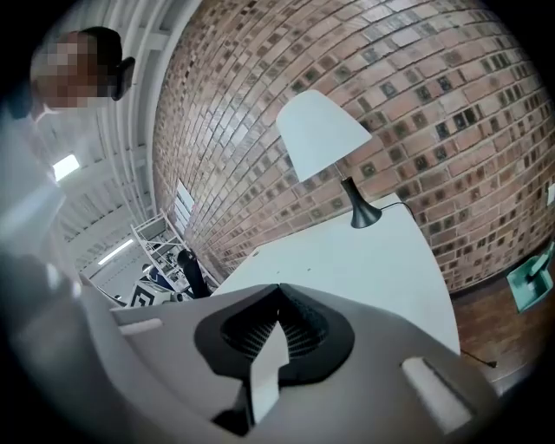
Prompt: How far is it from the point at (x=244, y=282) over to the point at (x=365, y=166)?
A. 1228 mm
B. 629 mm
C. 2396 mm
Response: B. 629 mm

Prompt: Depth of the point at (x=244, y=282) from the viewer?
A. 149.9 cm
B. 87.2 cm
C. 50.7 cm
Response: C. 50.7 cm

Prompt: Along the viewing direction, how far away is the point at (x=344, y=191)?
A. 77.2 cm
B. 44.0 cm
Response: B. 44.0 cm

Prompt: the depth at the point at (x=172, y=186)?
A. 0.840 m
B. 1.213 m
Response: B. 1.213 m

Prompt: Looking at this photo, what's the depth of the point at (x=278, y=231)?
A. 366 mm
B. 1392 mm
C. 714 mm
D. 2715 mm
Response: C. 714 mm

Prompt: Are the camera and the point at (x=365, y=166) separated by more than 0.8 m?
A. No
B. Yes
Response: A. No

